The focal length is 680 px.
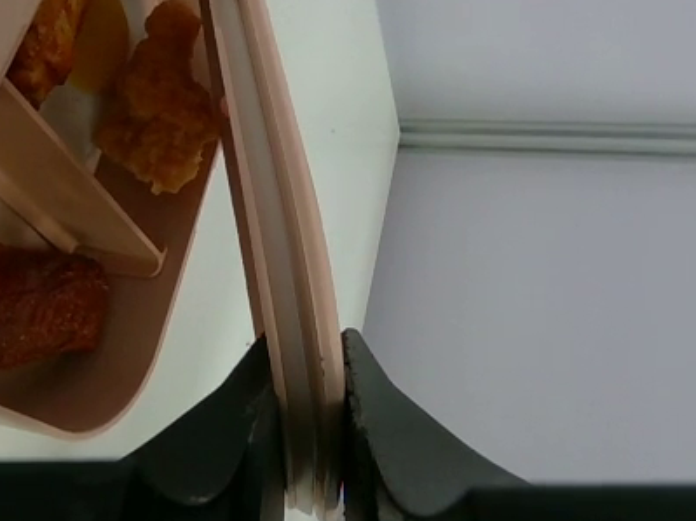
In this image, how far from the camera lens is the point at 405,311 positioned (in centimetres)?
73.7

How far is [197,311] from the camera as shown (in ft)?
1.127

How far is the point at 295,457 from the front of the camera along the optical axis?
10.7cm

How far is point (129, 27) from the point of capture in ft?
0.788

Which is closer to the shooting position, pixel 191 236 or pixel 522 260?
pixel 191 236

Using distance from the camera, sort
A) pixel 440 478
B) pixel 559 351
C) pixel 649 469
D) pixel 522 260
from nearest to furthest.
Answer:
pixel 440 478, pixel 649 469, pixel 559 351, pixel 522 260

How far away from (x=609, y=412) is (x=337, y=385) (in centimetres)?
61.7

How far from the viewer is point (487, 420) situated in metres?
0.673

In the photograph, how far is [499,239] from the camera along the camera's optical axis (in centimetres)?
75.7

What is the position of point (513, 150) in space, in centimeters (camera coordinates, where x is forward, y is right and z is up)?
(80.3, 19.1, 12.8)

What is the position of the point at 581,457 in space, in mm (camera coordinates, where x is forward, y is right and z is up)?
(644, 216, -183)

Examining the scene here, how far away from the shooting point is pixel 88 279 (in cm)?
21.5

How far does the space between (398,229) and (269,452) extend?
695 millimetres

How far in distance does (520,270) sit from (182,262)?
1.825ft

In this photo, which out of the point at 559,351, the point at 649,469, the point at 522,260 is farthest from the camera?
the point at 522,260

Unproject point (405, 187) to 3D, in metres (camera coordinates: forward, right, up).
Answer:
(0.808, 0.067, 0.086)

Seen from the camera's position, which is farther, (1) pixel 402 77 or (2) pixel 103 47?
(1) pixel 402 77

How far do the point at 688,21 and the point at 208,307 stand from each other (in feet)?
1.721

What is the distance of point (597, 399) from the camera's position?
26.14 inches

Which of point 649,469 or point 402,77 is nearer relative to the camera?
point 649,469

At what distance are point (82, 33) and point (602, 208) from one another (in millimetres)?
653

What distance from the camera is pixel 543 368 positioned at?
0.686 meters

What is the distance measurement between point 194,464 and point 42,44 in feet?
0.456
